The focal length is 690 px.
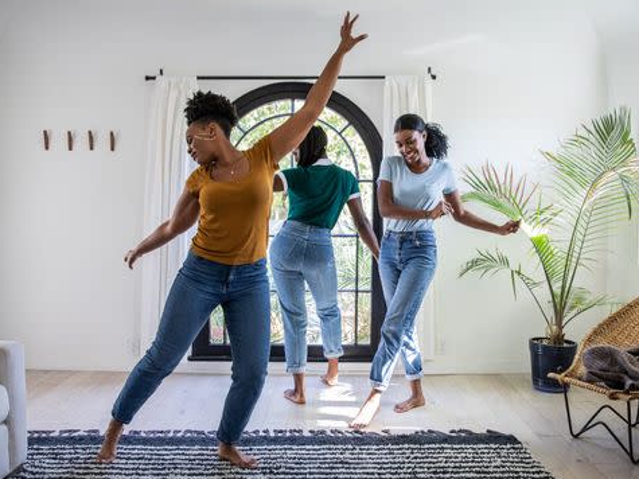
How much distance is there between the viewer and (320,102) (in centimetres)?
247

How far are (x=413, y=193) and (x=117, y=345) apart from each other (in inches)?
94.9

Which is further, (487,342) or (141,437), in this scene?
(487,342)

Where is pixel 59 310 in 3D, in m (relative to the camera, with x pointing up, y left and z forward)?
(-0.48, 1.75, 4.70)

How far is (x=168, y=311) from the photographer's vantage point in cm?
262

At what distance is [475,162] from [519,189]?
13.7 inches

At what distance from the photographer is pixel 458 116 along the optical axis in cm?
455

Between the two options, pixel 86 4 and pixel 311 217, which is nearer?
pixel 311 217

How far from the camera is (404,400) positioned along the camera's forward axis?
12.8ft

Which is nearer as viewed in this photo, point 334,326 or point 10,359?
point 10,359

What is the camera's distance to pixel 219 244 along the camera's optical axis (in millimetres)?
2549

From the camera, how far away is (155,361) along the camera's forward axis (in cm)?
263

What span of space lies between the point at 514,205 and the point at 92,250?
2.77m

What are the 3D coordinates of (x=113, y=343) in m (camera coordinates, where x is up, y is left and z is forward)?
(-0.70, 1.39, 4.68)

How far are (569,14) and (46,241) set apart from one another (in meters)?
3.78

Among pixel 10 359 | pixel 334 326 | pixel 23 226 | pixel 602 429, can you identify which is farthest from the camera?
pixel 23 226

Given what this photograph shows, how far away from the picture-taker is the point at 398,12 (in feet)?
14.7

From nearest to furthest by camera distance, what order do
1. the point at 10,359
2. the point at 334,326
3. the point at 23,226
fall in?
the point at 10,359, the point at 334,326, the point at 23,226

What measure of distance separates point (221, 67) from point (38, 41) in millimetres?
1222

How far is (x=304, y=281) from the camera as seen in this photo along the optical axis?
4.06m

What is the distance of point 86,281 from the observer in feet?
15.4

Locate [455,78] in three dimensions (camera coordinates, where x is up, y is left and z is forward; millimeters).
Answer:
(1065, -901, 4546)

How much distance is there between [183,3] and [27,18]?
1.06m
